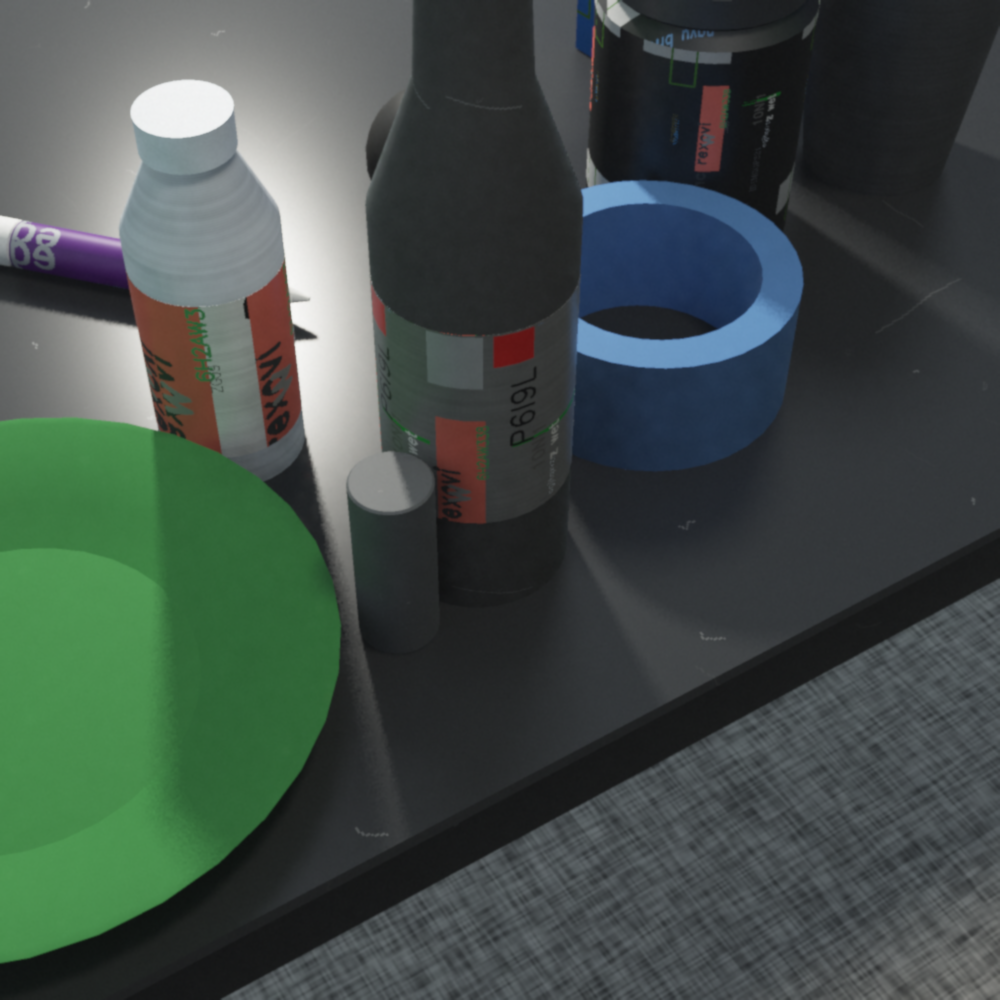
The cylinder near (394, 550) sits 49 cm from the camera.
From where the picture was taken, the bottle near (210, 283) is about 51 cm away.
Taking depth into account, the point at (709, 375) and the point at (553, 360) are 9 cm apart.
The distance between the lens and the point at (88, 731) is 50 cm.
